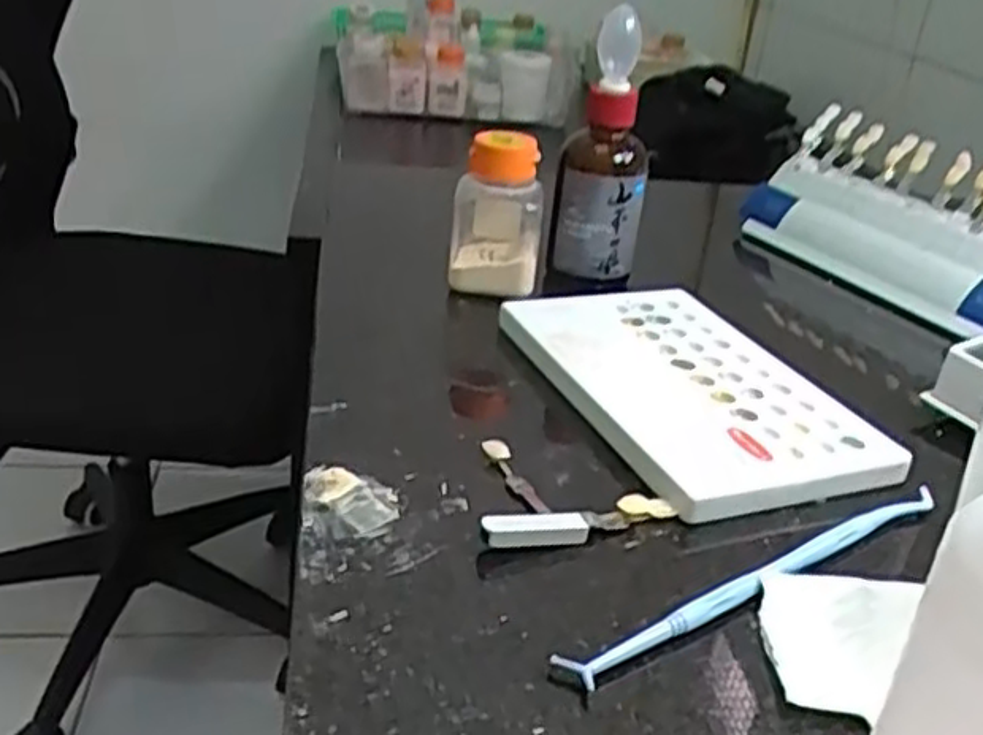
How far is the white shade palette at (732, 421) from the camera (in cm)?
38.8
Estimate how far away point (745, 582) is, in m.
0.290
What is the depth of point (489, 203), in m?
0.442
